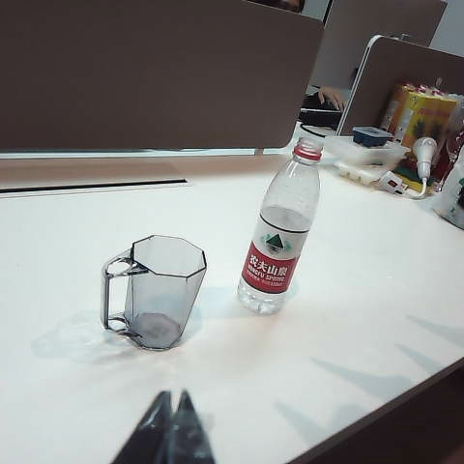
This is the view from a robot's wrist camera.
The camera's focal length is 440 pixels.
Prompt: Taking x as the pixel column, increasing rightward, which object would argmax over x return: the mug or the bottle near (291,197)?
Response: the bottle

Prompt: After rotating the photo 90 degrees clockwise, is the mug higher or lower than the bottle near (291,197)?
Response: higher

